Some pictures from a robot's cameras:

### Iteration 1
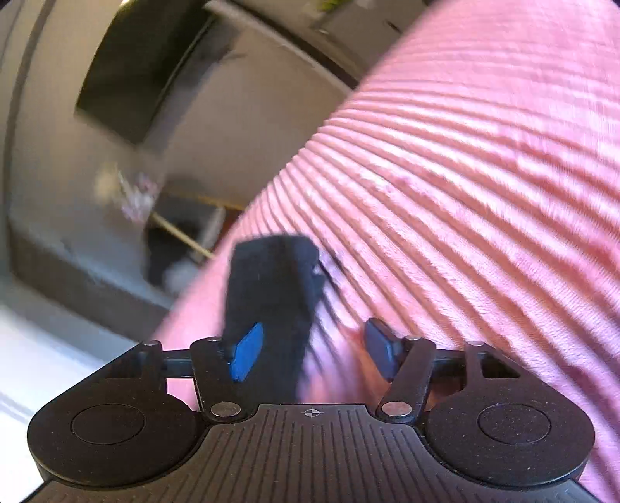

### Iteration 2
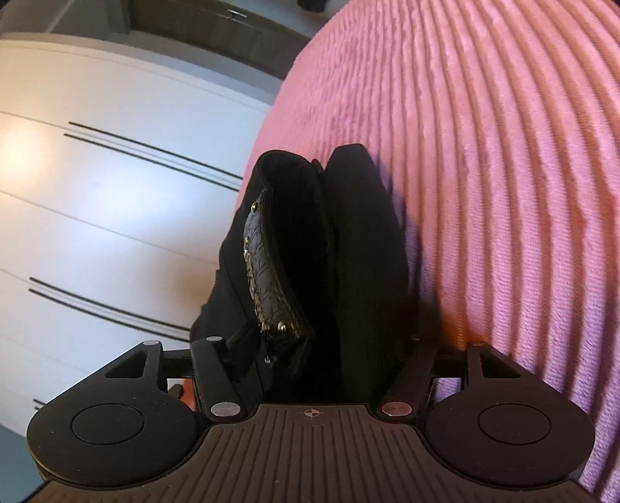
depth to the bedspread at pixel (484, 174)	0.105 m.
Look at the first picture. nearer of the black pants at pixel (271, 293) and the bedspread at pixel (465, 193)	The bedspread.
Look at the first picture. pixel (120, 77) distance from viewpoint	1.121 m.
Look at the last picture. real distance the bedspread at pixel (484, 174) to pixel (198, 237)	1.454 m.
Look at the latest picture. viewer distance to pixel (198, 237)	1.389 m.
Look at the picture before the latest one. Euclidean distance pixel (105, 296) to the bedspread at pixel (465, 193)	3.342 m.
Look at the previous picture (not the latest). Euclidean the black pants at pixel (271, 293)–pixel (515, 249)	0.135 m.
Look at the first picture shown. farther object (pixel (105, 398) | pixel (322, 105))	Pixel (322, 105).
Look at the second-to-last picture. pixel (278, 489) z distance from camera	0.037 m.
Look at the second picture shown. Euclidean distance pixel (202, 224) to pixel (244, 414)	1.466 m.
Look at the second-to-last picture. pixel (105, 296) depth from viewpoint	2.479 m.
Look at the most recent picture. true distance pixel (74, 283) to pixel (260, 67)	2.850 m.
